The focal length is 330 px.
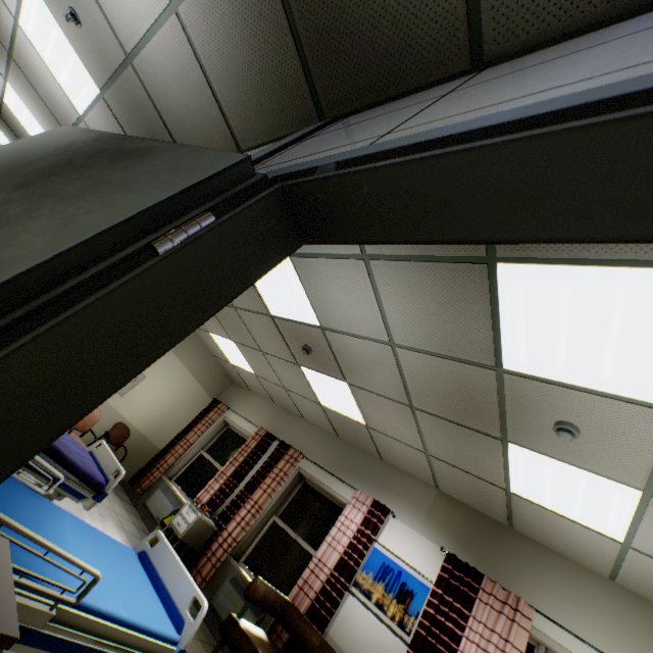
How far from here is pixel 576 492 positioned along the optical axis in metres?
2.99

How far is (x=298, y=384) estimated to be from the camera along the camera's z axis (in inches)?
227

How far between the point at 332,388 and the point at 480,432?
7.21ft

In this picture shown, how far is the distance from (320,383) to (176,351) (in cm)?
430

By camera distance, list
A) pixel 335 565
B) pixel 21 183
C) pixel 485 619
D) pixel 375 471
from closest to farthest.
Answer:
1. pixel 21 183
2. pixel 485 619
3. pixel 335 565
4. pixel 375 471

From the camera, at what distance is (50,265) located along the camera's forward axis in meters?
0.70

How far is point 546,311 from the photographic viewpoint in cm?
206

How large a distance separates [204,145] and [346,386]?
10.8ft

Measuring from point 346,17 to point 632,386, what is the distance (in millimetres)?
2691

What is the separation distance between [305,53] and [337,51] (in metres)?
0.24

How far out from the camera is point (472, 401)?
3.08 m

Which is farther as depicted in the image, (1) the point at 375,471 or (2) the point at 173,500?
(2) the point at 173,500

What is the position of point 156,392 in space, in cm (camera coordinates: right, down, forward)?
(-390, 151, 750)

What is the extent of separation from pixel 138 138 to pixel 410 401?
11.3 ft

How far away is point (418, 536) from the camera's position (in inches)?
179

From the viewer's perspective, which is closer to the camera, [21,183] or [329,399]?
[21,183]

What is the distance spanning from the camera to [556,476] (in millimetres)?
3033

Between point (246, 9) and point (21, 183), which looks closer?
point (21, 183)

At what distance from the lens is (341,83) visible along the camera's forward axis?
1.94 metres

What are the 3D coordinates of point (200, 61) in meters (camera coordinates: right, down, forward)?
(-0.97, -2.03, 2.51)

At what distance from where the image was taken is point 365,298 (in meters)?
3.08

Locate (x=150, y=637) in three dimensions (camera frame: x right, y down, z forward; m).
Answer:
(-1.07, 1.88, 1.98)

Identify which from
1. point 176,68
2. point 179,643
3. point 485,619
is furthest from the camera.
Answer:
point 485,619
